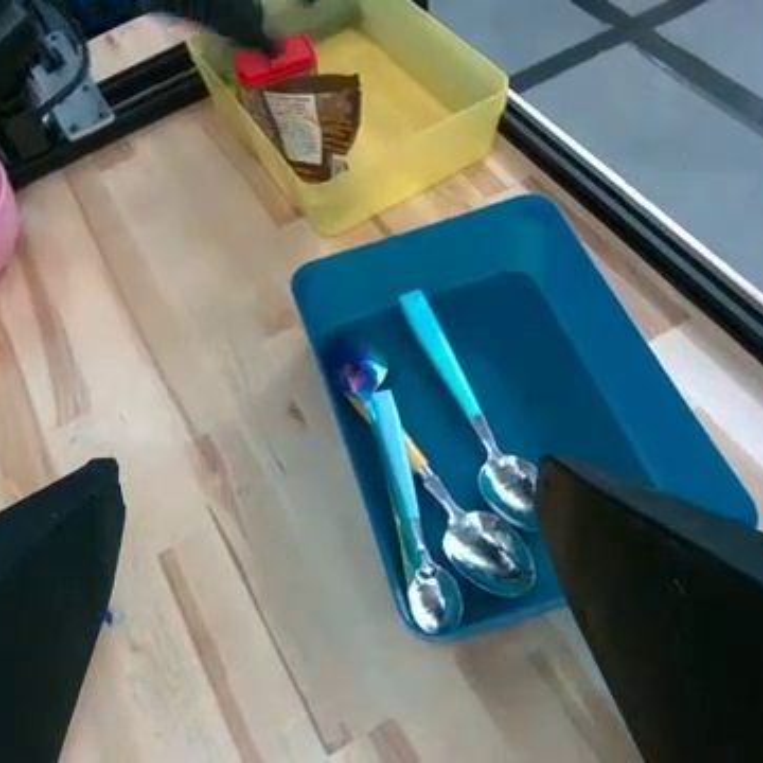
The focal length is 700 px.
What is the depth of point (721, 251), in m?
1.462
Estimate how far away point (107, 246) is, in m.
0.611
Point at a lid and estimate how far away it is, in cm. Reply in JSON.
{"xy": [259, 71], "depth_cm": 52.7}
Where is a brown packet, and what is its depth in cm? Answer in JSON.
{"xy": [308, 107], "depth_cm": 51.1}
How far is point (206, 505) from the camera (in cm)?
46.7
